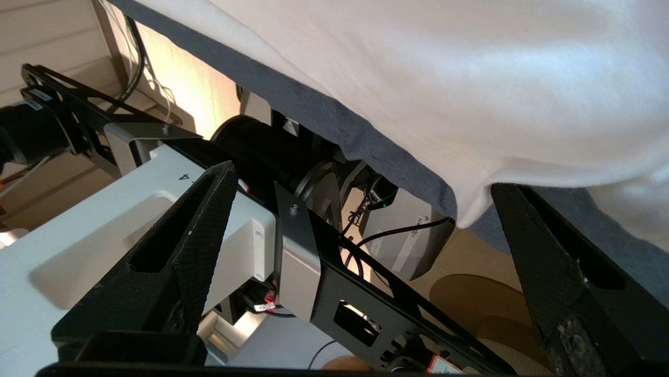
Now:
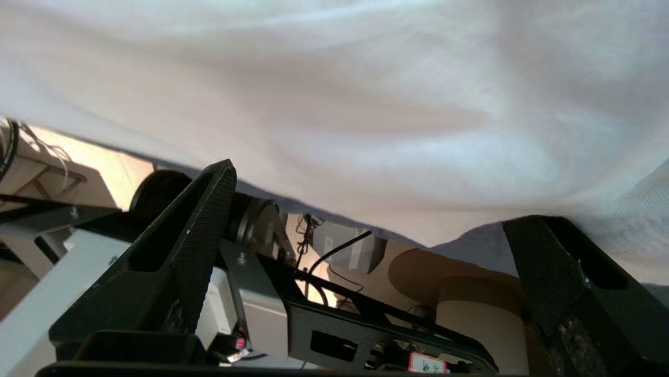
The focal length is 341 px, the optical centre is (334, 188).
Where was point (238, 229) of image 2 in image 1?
[297, 185]
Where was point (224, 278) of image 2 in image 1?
[272, 223]
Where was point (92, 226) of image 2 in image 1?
[175, 144]
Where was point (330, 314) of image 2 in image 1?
[362, 287]
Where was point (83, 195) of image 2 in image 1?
hidden
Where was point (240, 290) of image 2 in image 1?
[284, 237]
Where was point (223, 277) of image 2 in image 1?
[272, 221]
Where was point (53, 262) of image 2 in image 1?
[137, 165]
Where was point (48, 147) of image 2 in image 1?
[161, 88]
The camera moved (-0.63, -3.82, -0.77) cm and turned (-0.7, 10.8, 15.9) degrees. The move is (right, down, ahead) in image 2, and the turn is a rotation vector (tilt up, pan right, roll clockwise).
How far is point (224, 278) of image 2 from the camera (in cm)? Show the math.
In image 1: (272, 223)
Lens distortion: small
Corrected for the turn = (272, 223) rotated by (0.7, -10.8, -15.9) degrees = (216, 246)
Parallax in y = 246 - 278 = -32 px
Pixels from centre = 246 - 188 = 58 px
Depth = (focal length × move down - pixels from centre × move ahead) / parallax = (341 × (-3.82) - 58 × (-0.77)) / (-32) = (-1302.62 - (-44.66)) / (-32) = -1257.96 / (-32) = 39.3 cm
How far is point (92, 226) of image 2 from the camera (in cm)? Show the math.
In image 1: (175, 144)
Lens distortion: small
Corrected for the turn = (175, 144) rotated by (0.7, -10.8, -15.9) degrees = (81, 195)
Parallax in y = 195 - 226 = -31 px
Pixels from centre = 195 - 188 = 7 px
Depth = (focal length × move down - pixels from centre × move ahead) / parallax = (341 × (-3.82) - 7 × (-0.77)) / (-31) = (-1302.62 - (-5.39)) / (-31) = -1297.23 / (-31) = 41.8 cm
